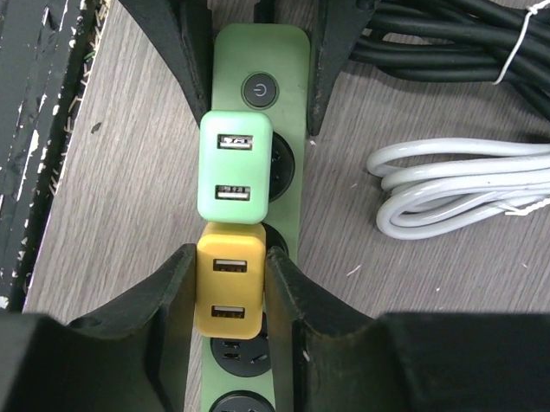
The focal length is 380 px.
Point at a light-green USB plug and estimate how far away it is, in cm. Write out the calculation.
Pixel: (236, 132)
Edges: (233, 222), (237, 111)
Size in the image = sqrt((237 - 233)^2 + (222 - 111)^2) = 111 px
True size ≈ 3.9 cm
Depth = focal length * true size / size in the image = 380 * 3.9 / 111 = 13.4 cm
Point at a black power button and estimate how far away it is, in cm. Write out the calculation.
Pixel: (260, 86)
Edges: (243, 90), (276, 90)
Size in the image = 276 - 243 = 33 px
True size ≈ 1.5 cm
Depth = focal length * true size / size in the image = 380 * 1.5 / 33 = 17.3 cm
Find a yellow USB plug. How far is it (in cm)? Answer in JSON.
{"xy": [231, 243], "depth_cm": 13.6}
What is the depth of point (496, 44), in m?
0.160
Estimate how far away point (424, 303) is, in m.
0.217
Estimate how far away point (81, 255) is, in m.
0.216
